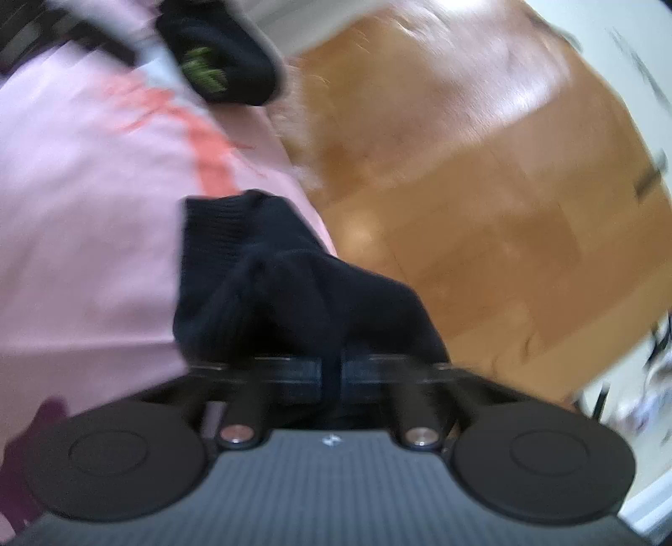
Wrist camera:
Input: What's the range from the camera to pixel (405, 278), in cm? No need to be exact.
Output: The depth is 47 centimeters.
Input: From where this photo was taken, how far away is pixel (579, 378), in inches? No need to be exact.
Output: Around 14 inches.
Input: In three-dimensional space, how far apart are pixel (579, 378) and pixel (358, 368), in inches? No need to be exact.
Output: About 19 inches.
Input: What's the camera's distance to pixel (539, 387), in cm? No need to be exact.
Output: Pixel (539, 387) sits about 37 centimeters away.
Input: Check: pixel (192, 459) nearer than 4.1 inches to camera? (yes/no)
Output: Yes.
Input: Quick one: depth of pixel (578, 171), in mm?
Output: Roughly 365 millimeters from the viewpoint.
